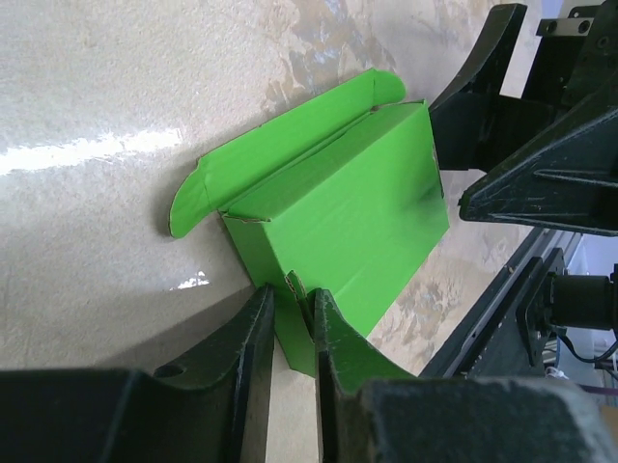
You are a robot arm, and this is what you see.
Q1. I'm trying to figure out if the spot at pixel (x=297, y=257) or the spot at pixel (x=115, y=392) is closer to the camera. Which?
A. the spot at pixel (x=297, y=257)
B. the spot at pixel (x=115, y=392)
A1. B

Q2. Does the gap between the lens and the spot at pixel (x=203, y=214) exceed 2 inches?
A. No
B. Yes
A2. B

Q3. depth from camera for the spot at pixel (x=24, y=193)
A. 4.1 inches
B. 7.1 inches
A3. A

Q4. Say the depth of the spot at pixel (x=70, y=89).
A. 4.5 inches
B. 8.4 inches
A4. A

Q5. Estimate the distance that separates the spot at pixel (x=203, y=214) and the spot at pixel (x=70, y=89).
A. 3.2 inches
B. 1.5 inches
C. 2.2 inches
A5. C

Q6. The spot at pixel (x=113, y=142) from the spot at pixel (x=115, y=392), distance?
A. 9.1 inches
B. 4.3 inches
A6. B

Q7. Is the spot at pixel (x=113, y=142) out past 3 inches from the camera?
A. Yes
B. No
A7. A

